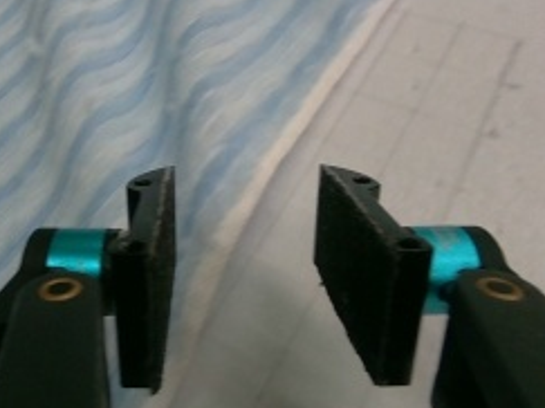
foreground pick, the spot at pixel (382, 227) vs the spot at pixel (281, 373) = spot at pixel (382, 227)
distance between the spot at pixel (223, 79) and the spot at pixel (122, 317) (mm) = 119
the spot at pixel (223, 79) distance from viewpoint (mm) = 173
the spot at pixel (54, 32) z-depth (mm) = 191
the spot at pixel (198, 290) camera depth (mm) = 128
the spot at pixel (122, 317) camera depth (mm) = 71
